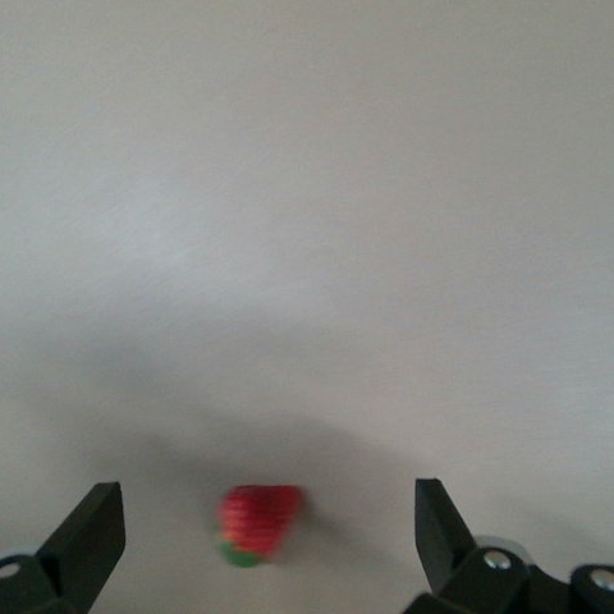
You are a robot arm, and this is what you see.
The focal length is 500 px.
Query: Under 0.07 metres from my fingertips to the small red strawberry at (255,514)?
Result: Yes.
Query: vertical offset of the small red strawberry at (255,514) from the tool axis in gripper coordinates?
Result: Down by 0.029 metres.
